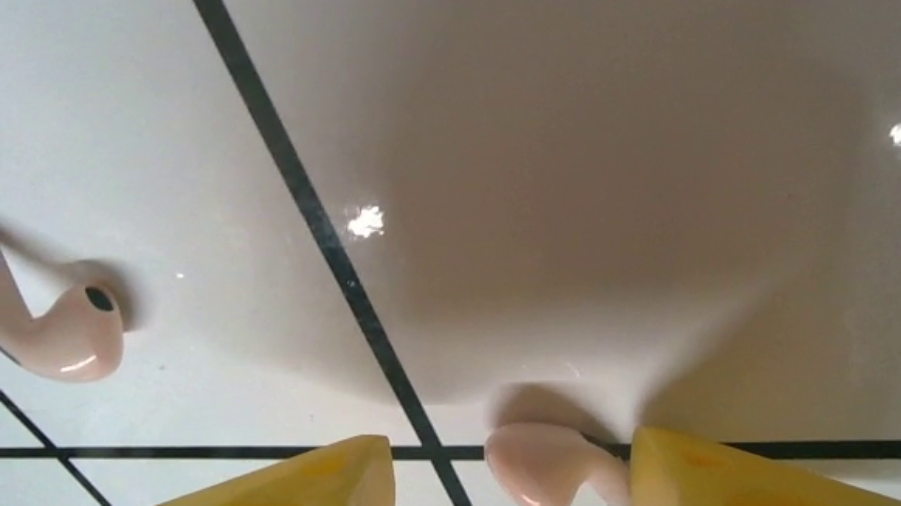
- Reading the picture downward from its upper edge, which comes last, the earbud at (73, 343) or the white floor tile at (146, 176)?
- the earbud
- To drag the earbud at (73, 343) away from the centre of the photo, which way should it be pulled, right or left?
- left
